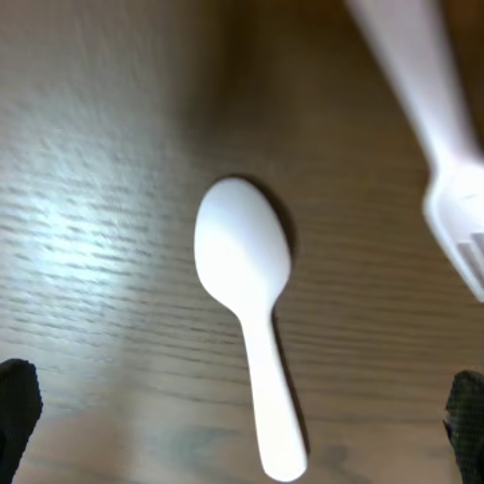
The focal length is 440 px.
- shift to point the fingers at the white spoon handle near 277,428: Right by 18 millimetres; down by 98 millimetres.
